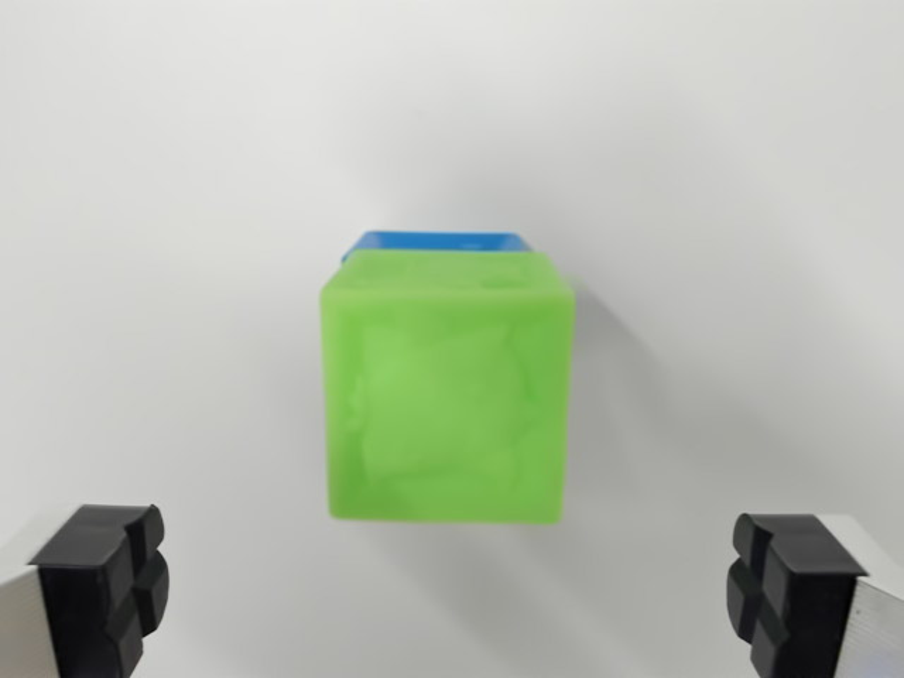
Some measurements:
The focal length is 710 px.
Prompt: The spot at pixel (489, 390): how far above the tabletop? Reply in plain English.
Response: Relative to the tabletop, the height of the spot at pixel (489, 390) is 10.4 cm.

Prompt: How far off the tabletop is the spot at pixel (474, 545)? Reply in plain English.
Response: Measured up from the tabletop, the spot at pixel (474, 545) is at 0.0 cm.

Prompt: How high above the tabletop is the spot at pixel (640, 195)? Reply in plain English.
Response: The spot at pixel (640, 195) is 0.0 cm above the tabletop.

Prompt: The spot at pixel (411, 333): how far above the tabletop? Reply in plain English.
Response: Relative to the tabletop, the height of the spot at pixel (411, 333) is 10.5 cm.

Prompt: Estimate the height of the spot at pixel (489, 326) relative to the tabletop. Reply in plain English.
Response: The spot at pixel (489, 326) is 10.4 cm above the tabletop.

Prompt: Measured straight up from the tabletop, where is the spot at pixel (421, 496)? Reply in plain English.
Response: Relative to the tabletop, the height of the spot at pixel (421, 496) is 10.5 cm.

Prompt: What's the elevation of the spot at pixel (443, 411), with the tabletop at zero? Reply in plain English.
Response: Relative to the tabletop, the height of the spot at pixel (443, 411) is 10.5 cm.

